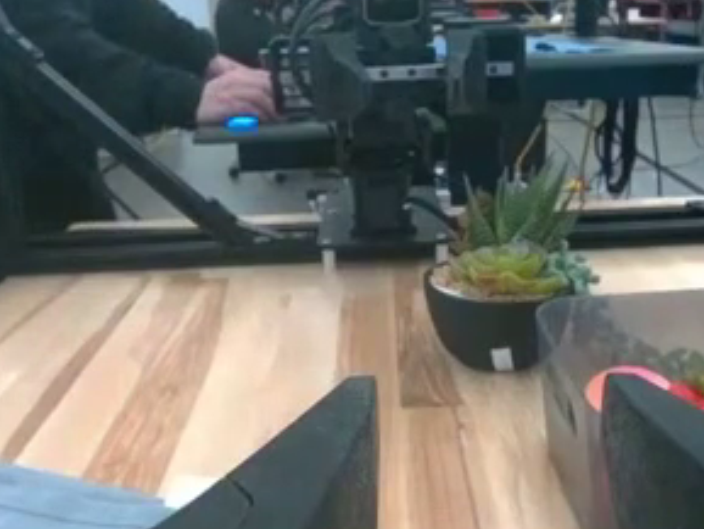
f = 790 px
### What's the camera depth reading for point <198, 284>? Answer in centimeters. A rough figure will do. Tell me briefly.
Around 73 cm.

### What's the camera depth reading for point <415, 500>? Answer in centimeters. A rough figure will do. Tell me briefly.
Around 40 cm.

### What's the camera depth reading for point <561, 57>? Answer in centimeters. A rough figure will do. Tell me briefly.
Around 112 cm.

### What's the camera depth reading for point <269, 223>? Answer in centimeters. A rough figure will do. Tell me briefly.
Around 87 cm.

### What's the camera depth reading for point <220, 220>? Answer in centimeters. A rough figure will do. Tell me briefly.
Around 76 cm.

